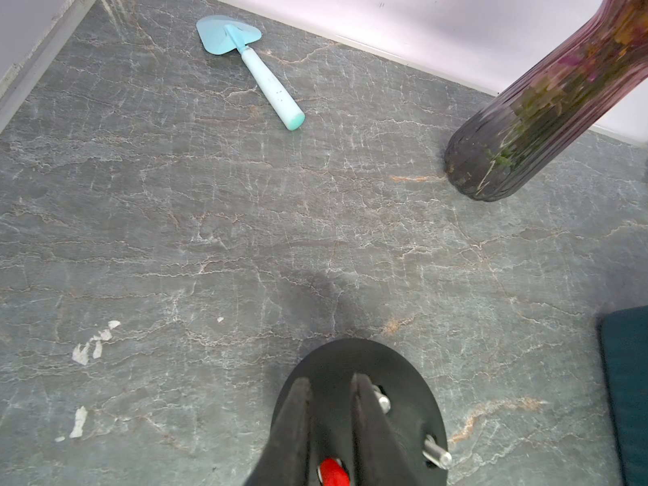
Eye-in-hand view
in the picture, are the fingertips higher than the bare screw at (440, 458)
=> Yes.
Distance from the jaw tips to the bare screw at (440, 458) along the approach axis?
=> 1.5 centimetres.
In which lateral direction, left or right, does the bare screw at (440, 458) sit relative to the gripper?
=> Right.
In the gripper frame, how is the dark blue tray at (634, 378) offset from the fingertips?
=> Right 32.1 centimetres, down 16.1 centimetres, forward 12.9 centimetres.
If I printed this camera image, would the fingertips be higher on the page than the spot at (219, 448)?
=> Yes.
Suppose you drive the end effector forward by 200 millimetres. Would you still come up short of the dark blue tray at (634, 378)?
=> No.
